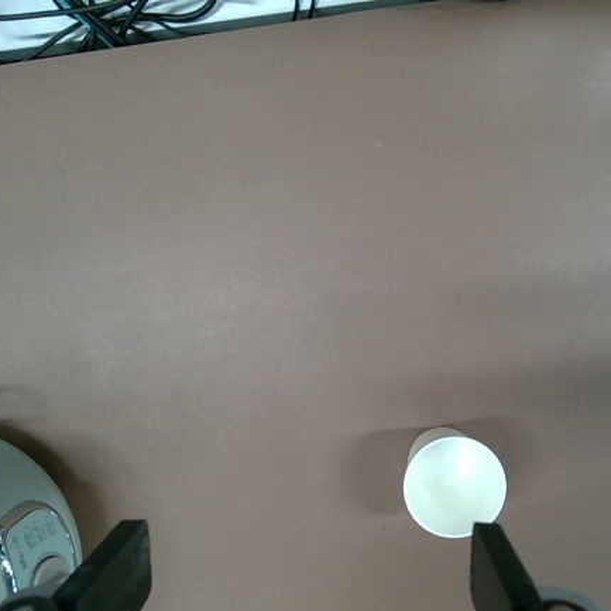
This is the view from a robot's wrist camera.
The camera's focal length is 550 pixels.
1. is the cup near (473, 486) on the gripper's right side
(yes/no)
yes
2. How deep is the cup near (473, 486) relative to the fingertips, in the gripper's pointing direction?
Approximately 10.7 in.
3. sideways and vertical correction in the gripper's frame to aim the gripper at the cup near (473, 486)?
4.5 in to the right, then 3.0 in down.
